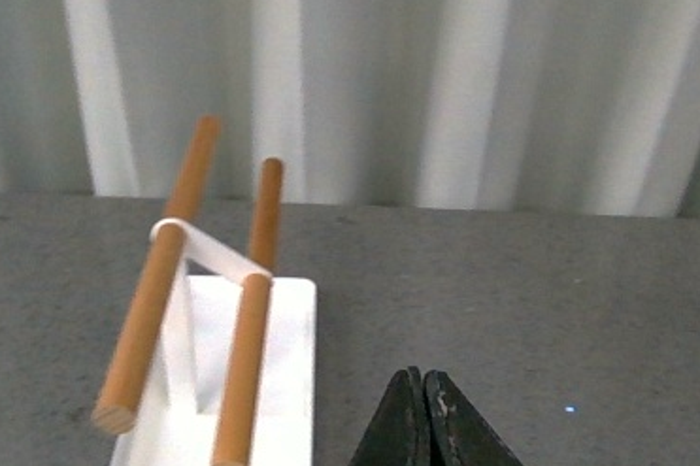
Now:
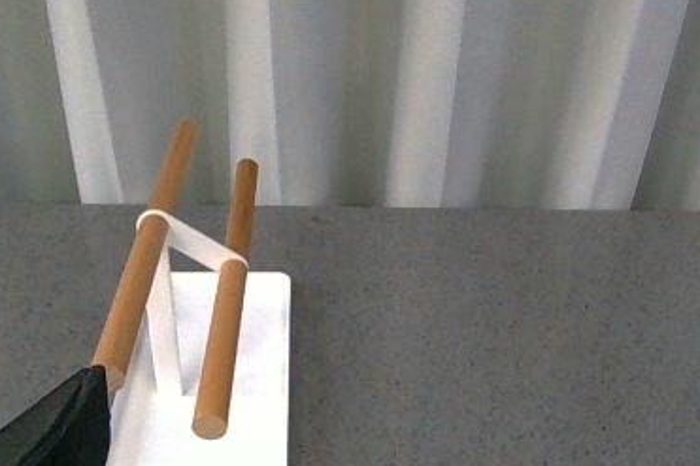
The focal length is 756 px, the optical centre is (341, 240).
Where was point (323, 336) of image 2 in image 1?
[349, 350]
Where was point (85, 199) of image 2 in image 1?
[99, 191]
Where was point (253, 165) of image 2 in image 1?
[278, 164]
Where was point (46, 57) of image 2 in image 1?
[61, 41]
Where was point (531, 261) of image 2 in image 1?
[571, 272]
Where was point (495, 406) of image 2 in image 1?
[535, 435]
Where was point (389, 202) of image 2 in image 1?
[420, 203]
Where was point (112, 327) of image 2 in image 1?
[124, 355]
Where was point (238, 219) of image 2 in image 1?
[262, 228]
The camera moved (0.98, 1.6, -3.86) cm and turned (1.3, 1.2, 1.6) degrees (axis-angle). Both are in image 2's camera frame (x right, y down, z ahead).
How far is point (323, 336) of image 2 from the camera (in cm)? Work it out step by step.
In image 1: (349, 350)
Lens distortion: small
With the camera's turn undone = (349, 350) rotated by (-1.3, -1.2, -1.6) degrees = (336, 368)
Shift in y = 368 − 336 = 32 px
Pixels from centre = 368 − 240 = 128 px
Depth = (focal length × move down − pixels from centre × move ahead) ÷ shift = (756 × 1.6 − 128 × (-3.86)) ÷ 32 = (1209.6 − (-494.08)) ÷ 32 = 1703.68 ÷ 32 = 53.2 cm
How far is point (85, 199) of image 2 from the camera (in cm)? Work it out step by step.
In image 1: (99, 191)
Lens distortion: small
With the camera's turn undone = (99, 191) rotated by (-1.3, -1.2, -1.6) degrees = (81, 215)
Shift in y = 215 − 199 = 16 px
Pixels from centre = 215 − 240 = -25 px
Depth = (focal length × move down − pixels from centre × move ahead) ÷ shift = (756 × 1.6 − (-25) × (-3.86)) ÷ 16 = (1209.6 − 96.5) ÷ 16 = 1113.1 ÷ 16 = 69.6 cm
